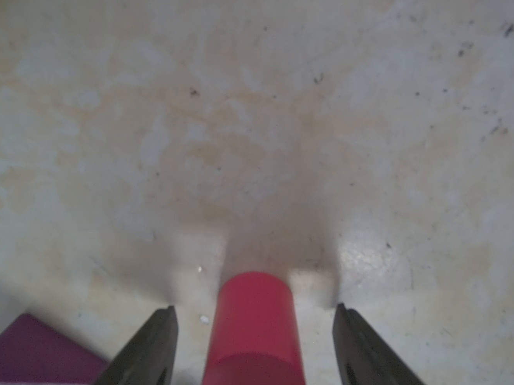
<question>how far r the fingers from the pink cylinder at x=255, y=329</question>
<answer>The gap is 2.8 centimetres.</answer>
